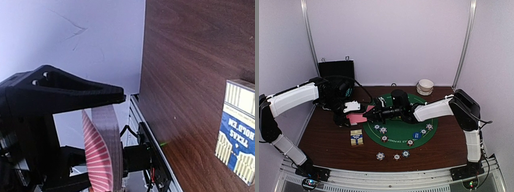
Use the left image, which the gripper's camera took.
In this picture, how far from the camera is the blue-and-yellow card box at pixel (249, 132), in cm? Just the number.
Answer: 17
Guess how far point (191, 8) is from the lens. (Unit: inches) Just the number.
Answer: 11
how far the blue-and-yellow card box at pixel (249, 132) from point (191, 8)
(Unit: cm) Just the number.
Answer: 20
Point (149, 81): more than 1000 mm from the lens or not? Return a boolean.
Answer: false
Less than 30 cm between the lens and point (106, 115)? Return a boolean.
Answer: true
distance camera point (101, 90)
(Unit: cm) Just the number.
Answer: 15
